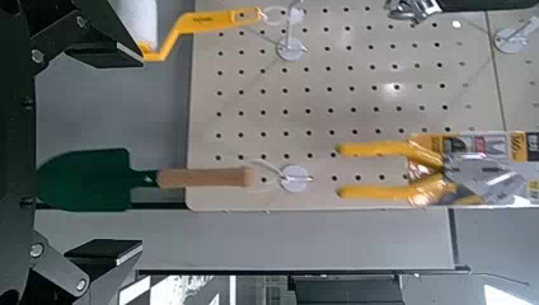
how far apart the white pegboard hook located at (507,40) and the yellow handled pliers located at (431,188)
0.260 m.
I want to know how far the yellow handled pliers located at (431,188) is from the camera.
0.257 m.
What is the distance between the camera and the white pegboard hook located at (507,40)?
0.355 m.
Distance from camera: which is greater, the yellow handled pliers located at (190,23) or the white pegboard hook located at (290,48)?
The white pegboard hook.
